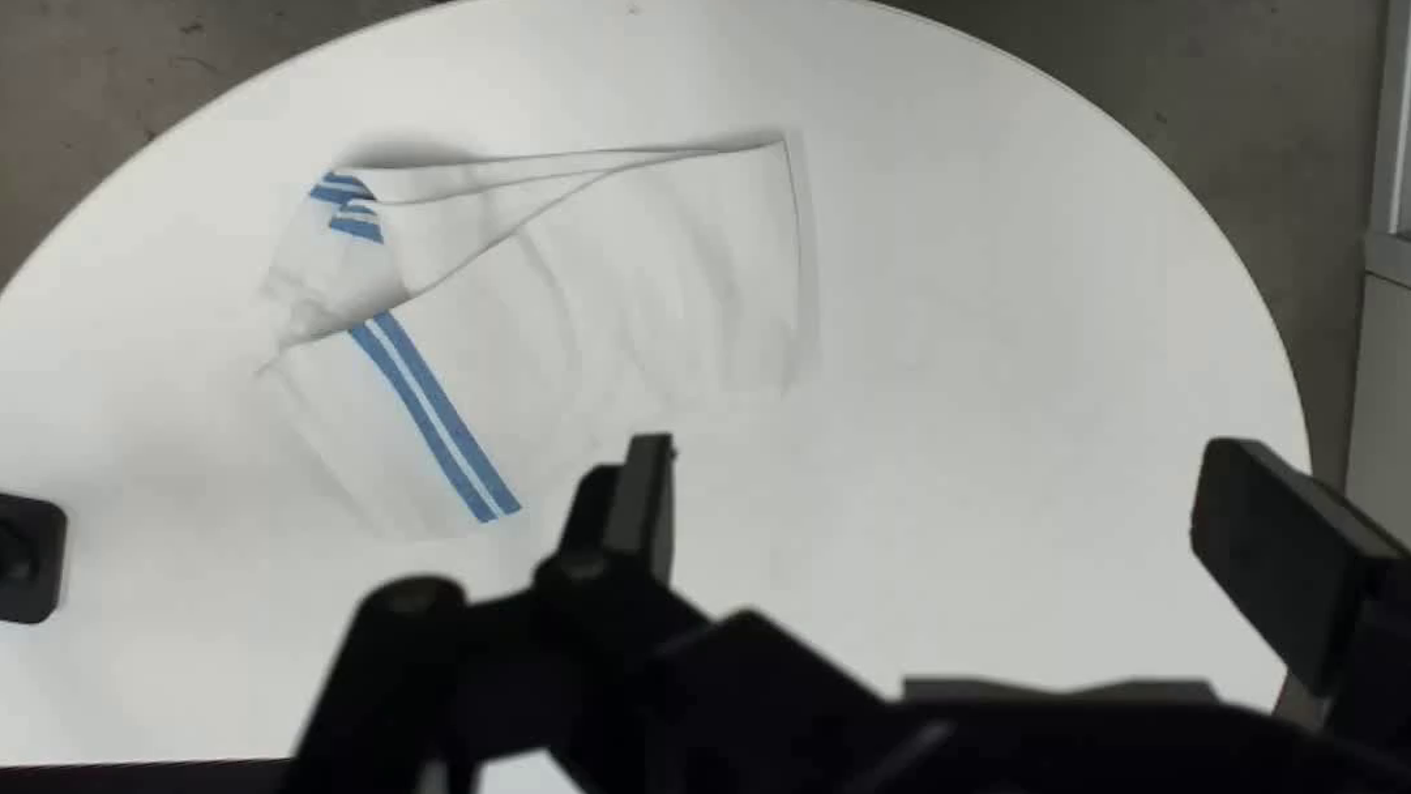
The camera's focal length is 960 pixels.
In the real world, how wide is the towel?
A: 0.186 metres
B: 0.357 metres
A

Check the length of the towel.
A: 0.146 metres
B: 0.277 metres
B

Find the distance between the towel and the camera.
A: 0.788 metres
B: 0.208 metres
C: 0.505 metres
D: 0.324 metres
C

